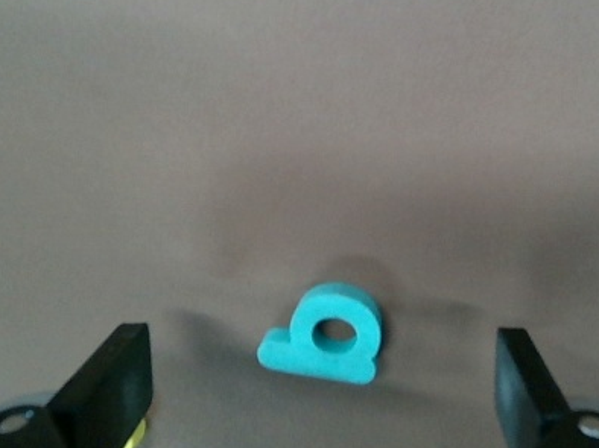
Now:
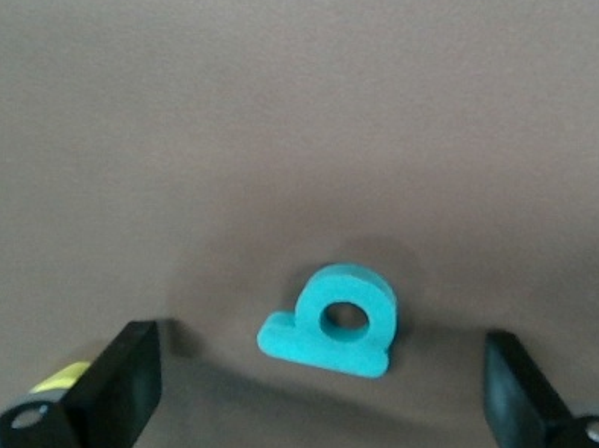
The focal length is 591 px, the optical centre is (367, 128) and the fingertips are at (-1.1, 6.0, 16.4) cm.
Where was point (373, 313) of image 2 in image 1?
[360, 328]
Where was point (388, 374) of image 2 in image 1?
[377, 378]
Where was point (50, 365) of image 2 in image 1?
[64, 376]
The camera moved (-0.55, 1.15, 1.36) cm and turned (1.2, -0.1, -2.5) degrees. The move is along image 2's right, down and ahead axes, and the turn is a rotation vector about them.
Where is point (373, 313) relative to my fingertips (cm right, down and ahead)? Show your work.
In image 1: (360, 328)
Lens distortion: small
Corrected for the turn = (360, 328) rotated by (-1.2, 0.1, 2.5) degrees = (352, 341)
Disparity in y = 341 - 313 = 28 px
Pixels from centre = 341 - 128 = 213 px
Depth = (focal length × move down - pixels from centre × move ahead) / disparity = (591 × 1.15 - 213 × 1.36) / 28 = (679.65 - 289.68) / 28 = 389.97 / 28 = 13.9 cm
Right of the camera = (x - centre x) × depth / focal length = (373 - 367) × 13.9 / 591 = 0.1 cm
Down from the camera = (y - centre y) × depth / focal length = (313 - 128) × 13.9 / 591 = 4.4 cm
Offset = (right, down, depth) - fingertips = (0.1, 4.4, 13.9) - (-1.1, 6.0, 16.4) = (1.2, -1.6, -2.5) cm
Between the fingers? no
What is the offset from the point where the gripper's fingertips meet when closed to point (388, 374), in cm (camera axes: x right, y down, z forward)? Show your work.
In image 1: (377, 378)
Lens distortion: small
Corrected for the turn = (377, 378) rotated by (-1.2, 0.1, 2.5) degrees = (367, 393)
Disparity in x = 367 - 388 = -21 px
Pixels from centre = 367 - 367 = 0 px
Depth = (focal length × move right - pixels from centre × move ahead) / disparity = (591 × (-0.55) - 0 × 1.36) / (-21) = (-325.05 - 0) / (-21) = -325.05 / (-21) = 15.5 cm
Right of the camera = (x - centre x) × depth / focal length = (388 - 367) × 15.5 / 591 = 0.6 cm
Down from the camera = (y - centre y) × depth / focal length = (374 - 128) × 15.5 / 591 = 6.5 cm
Offset = (right, down, depth) - fingertips = (0.6, 6.5, 15.5) - (-1.1, 6.0, 16.4) = (1.7, 0.5, -0.9) cm
Between the fingers? yes
